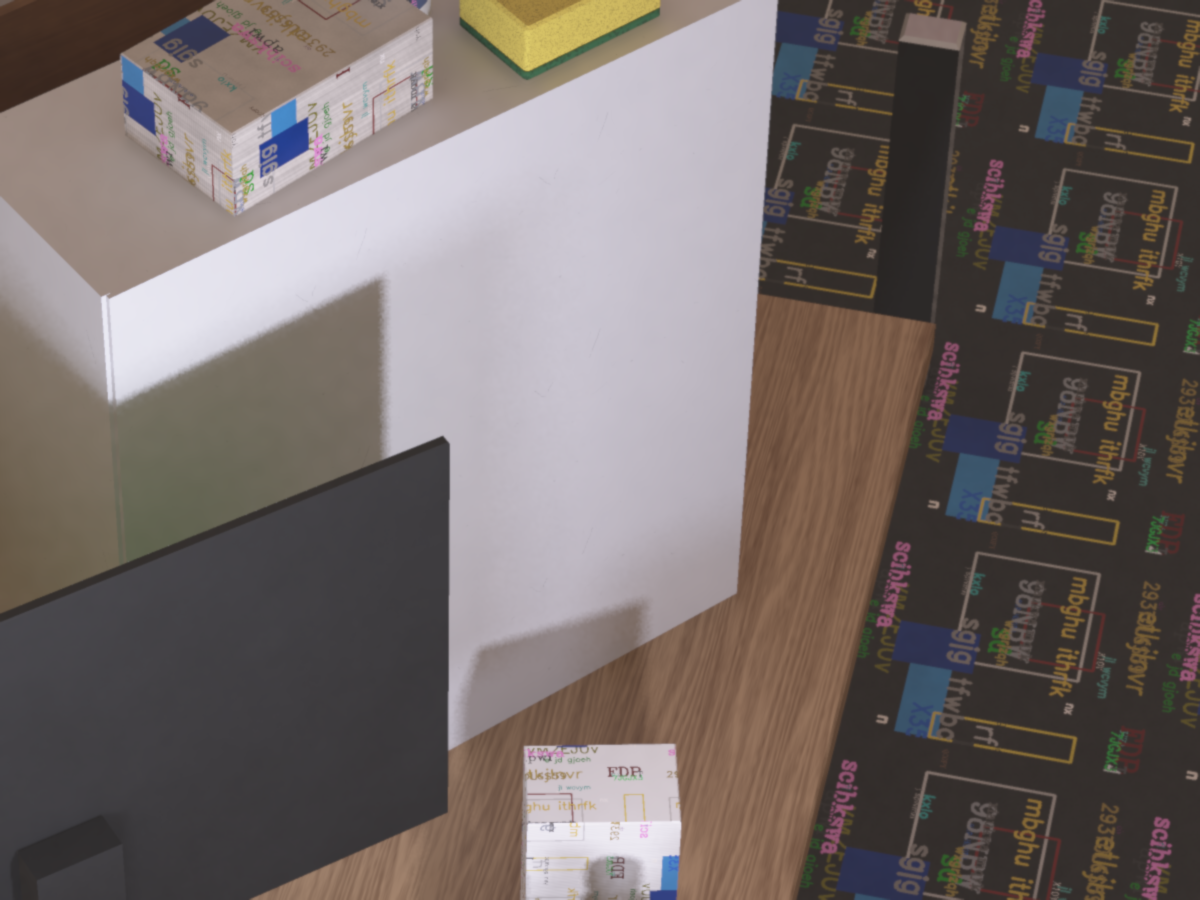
> i need the depth for the surface at [634, 478]
In centimeters, please. Answer in a sentence.
The camera's distance to the surface at [634, 478] comes out to 304 cm.
> What depth would a depth sensor at the camera report for the box @ [273, 89] (centimeters)? Answer in a sentence.
From the viewpoint of this photo, the box @ [273, 89] is 263 cm away.
> Depth reading at the surface at [698, 282] (centimeters)? Answer in a sentence.
The surface at [698, 282] sits 295 cm from the camera.
> Depth of the surface at [473, 203] from the viewer (centimeters)? Answer in a sentence.
The distance between the lens and the surface at [473, 203] is 276 cm.
> What's the length of the vector from the box @ [273, 89] to the surface at [698, 282] (centimeters)? Answer in a sentence.
The distance from the box @ [273, 89] to the surface at [698, 282] is 42 cm.
> Is the surface at [703, 702] less than 700 cm out from the lens? (yes/no)
yes
